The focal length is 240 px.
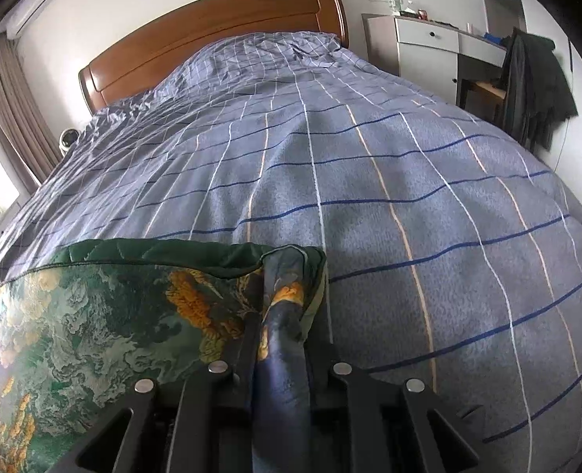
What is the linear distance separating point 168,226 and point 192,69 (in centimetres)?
111.0

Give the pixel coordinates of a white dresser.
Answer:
(427, 40)

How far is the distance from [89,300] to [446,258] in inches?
7.63

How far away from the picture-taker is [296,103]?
0.323 metres

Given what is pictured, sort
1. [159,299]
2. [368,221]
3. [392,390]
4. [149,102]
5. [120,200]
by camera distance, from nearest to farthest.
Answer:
[392,390] → [159,299] → [368,221] → [120,200] → [149,102]

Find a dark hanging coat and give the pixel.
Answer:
[534, 88]

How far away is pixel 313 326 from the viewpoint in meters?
0.111

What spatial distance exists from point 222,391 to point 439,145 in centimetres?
20.9

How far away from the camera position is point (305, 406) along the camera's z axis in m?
0.060

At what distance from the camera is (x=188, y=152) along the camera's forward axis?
283mm

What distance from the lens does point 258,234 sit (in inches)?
6.35

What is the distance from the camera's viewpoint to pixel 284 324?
0.088m

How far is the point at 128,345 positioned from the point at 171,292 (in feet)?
0.115

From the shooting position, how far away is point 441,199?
0.437 feet

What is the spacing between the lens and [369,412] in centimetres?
5.2

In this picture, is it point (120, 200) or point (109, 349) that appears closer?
point (109, 349)

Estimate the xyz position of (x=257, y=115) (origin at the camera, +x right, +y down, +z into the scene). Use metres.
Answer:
(-0.044, -0.171, 0.308)

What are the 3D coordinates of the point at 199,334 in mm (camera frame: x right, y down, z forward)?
(-42, 45, 99)

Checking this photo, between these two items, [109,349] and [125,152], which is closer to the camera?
[109,349]
